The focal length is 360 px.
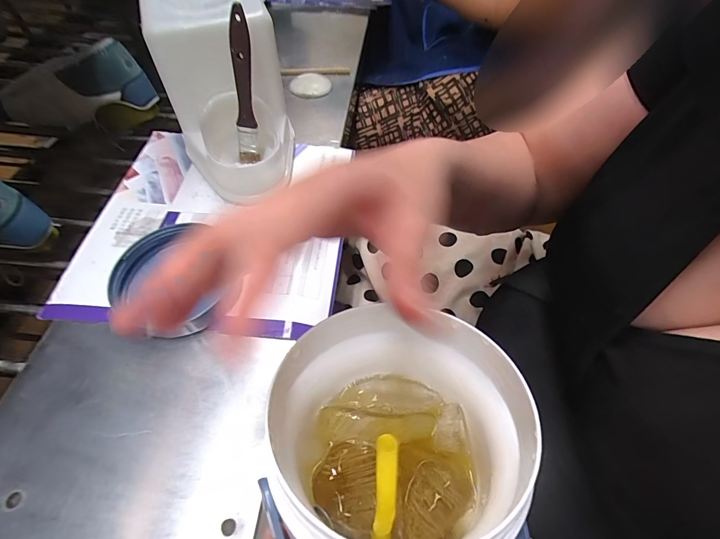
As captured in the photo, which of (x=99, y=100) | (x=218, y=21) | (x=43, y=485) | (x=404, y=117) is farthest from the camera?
(x=404, y=117)

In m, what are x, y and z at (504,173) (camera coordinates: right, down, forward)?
(0.116, -0.077, 0.291)

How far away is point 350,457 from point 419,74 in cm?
71.6

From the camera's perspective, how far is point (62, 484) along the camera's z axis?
10.76 inches

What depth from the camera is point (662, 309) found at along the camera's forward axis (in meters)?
0.203

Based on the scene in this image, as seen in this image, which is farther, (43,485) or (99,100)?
(99,100)

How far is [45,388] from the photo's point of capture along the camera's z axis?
0.313 metres

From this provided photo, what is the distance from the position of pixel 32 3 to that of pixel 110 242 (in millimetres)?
933

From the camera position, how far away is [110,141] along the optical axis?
62.4cm

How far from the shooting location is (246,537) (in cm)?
25.9

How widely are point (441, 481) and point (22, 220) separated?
1.598 feet

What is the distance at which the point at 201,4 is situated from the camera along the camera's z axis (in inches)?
15.28

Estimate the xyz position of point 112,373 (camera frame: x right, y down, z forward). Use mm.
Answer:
(-221, 93, 323)

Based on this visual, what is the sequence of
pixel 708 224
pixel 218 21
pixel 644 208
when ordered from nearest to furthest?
pixel 708 224
pixel 644 208
pixel 218 21

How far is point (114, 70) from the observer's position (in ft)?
1.702

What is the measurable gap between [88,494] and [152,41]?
40.5 cm

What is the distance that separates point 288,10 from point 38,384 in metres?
0.930

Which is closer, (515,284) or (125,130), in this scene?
(515,284)

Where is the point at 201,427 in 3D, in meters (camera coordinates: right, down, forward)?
(-0.131, 0.130, 0.299)

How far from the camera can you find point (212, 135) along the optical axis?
426 millimetres

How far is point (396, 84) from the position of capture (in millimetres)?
719

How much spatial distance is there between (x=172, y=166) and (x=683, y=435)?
546 mm

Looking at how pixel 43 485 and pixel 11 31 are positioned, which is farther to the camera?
pixel 11 31
